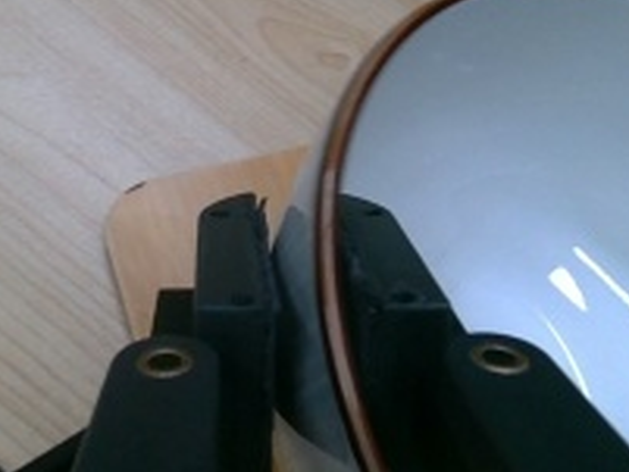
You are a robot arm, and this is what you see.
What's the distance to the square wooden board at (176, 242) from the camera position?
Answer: 15.3 cm.
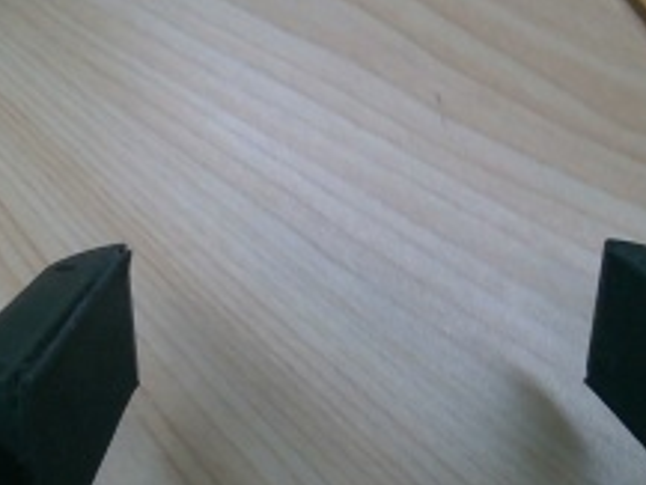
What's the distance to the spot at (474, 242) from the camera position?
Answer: 12.9 cm.
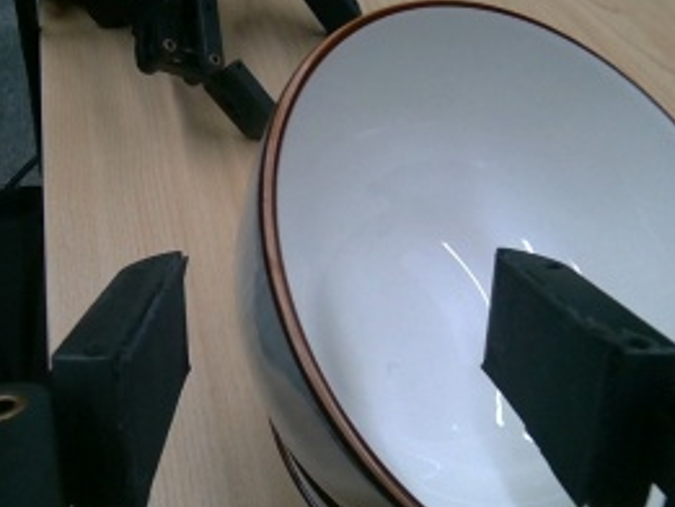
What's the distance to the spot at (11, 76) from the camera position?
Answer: 118.4 cm.
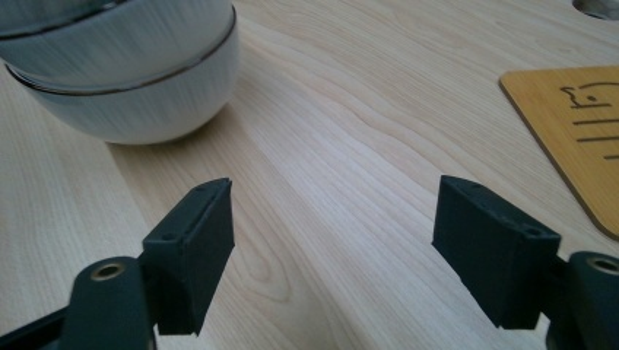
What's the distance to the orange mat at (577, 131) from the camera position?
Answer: 20.2 cm.
